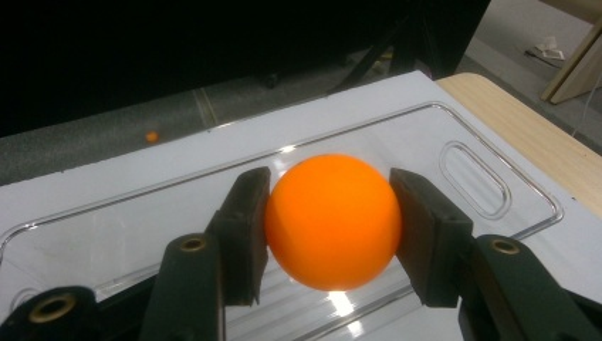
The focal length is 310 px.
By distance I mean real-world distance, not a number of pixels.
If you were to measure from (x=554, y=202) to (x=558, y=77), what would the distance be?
1.583 metres

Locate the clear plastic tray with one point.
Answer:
(453, 128)

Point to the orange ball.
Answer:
(331,218)

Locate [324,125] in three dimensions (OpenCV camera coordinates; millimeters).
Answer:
(23, -43, 300)

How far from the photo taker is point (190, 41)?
107.2 cm

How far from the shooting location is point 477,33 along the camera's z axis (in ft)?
6.039

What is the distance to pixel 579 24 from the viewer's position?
1898 mm

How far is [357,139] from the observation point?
28.2 centimetres

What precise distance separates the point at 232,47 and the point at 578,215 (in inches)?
45.66

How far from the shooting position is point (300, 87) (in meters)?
1.419

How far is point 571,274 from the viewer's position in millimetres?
208

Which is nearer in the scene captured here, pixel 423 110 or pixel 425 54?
pixel 423 110

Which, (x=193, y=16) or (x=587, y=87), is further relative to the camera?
(x=587, y=87)

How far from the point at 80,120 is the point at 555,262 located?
1503 millimetres

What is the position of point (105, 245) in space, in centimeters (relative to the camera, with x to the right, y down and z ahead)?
(-13.4, 5.2, 21.2)

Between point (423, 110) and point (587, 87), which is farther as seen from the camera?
point (587, 87)

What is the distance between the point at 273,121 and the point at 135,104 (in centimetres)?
108.7

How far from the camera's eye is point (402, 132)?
0.224 meters

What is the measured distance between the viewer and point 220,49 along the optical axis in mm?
1156
